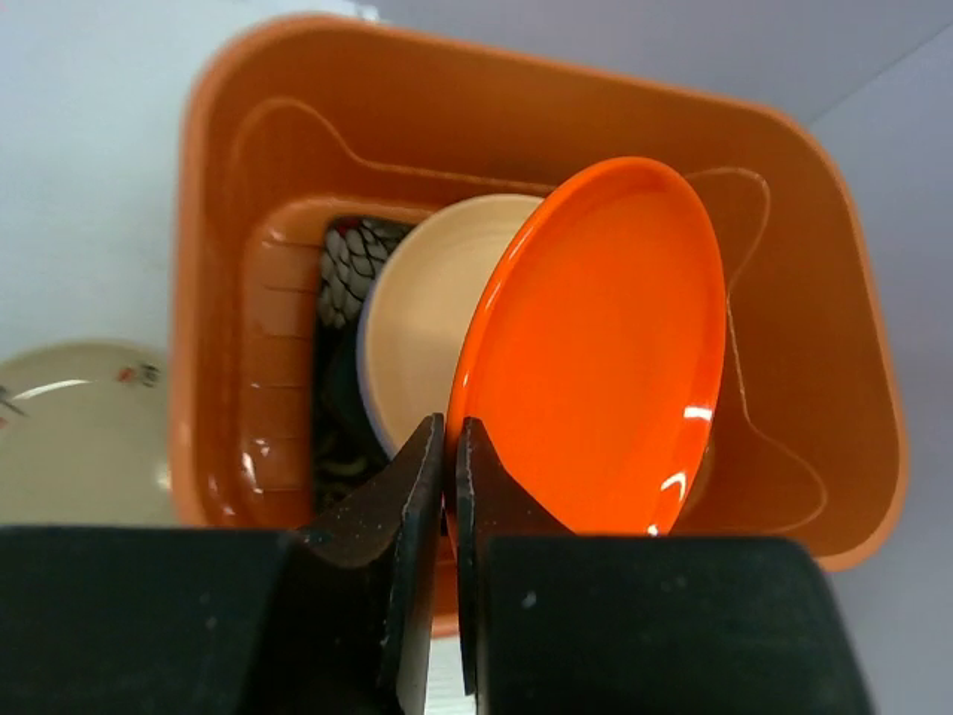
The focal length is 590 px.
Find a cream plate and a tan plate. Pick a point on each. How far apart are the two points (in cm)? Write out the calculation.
Cream plate: pixel (425, 319), depth ≈ 33.9 cm
Tan plate: pixel (75, 432), depth ≈ 33.6 cm
Offset across the image ≈ 21.4 cm
Depth offset = 33.9 - 33.6 = 0.3 cm
Distance = √(offset across the image² + depth offset²) = √(21.4² + 0.3²) = 21.4 cm
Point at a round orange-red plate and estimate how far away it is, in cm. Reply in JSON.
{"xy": [596, 350], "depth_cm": 20.1}
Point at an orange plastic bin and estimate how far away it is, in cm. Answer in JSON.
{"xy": [225, 195], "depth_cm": 28.1}
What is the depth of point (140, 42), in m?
0.405
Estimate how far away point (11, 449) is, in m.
0.324
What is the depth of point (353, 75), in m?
0.296
